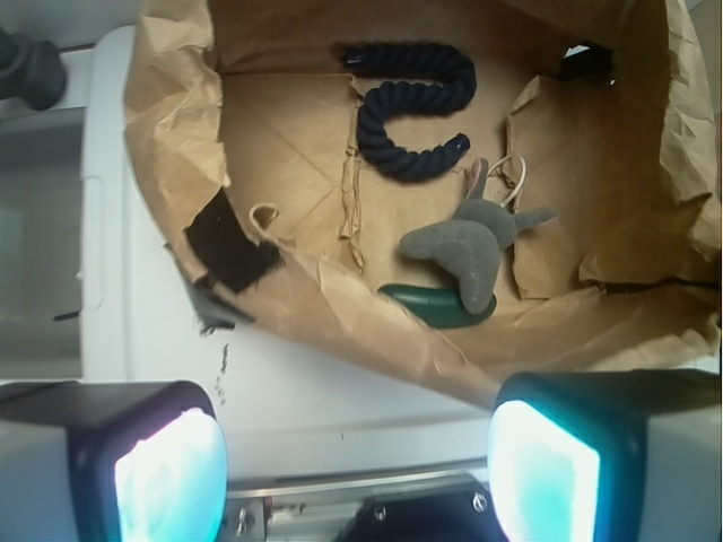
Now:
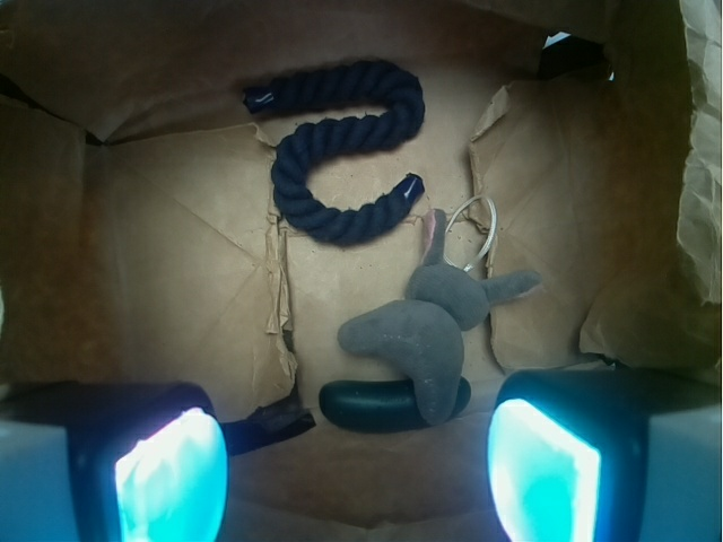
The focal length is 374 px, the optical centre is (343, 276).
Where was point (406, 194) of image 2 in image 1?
[458, 146]
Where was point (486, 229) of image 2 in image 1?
[513, 183]
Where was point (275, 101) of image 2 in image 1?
[366, 61]
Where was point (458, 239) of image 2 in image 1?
[489, 190]
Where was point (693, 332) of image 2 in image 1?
[669, 229]
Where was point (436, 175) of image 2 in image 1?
[477, 140]
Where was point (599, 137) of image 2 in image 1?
[599, 125]
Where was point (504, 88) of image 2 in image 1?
[537, 77]
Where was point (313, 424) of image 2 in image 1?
hidden
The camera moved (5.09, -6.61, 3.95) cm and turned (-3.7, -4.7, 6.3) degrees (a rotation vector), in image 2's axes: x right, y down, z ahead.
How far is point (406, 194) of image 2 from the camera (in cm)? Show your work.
In image 1: (458, 146)
Lens distortion: small
Corrected for the turn = (458, 146) rotated by (3.7, 4.7, -6.3) degrees = (479, 100)
Parallax in y = 100 - 194 = -94 px
Pixels from centre = 100 - 276 = -176 px
Depth = (focal length * move down - pixels from centre * move ahead) / parallax = (374 * (-6.61) - (-176) * 3.95) / (-94) = (-2472.14 - (-695.2)) / (-94) = -1776.94 / (-94) = 18.9 cm
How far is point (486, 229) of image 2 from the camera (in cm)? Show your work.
In image 1: (513, 183)
Lens distortion: small
Corrected for the turn = (513, 183) rotated by (3.7, 4.7, -6.3) degrees = (542, 131)
Parallax in y = 131 - 229 = -98 px
Pixels from centre = 131 - 276 = -145 px
Depth = (focal length * move down - pixels from centre * move ahead) / parallax = (374 * (-6.61) - (-145) * 3.95) / (-98) = (-2472.14 - (-572.75)) / (-98) = -1899.39 / (-98) = 19.4 cm
